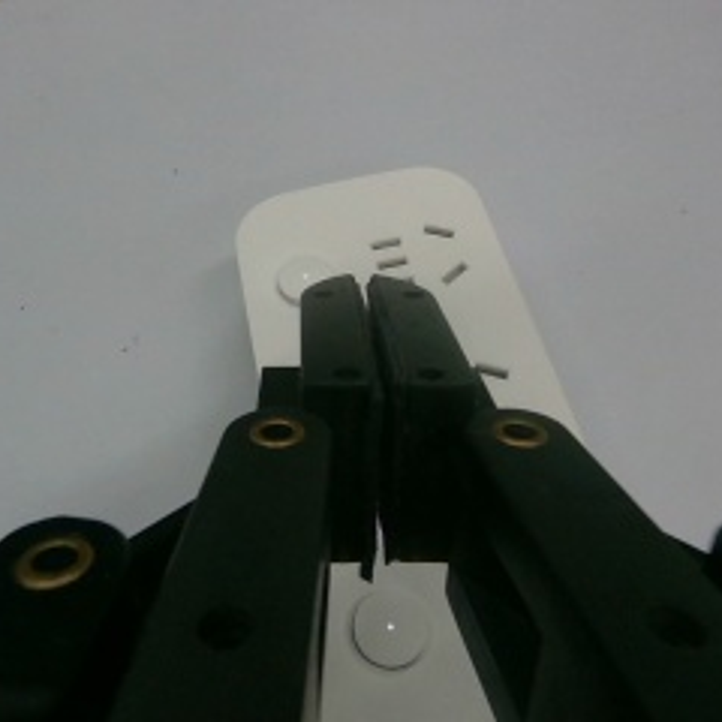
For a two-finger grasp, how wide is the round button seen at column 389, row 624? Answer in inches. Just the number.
0.6
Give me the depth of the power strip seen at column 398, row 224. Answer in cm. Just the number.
17.3
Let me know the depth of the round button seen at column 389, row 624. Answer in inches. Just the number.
5.0
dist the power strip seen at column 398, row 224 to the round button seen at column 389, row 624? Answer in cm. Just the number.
9.9
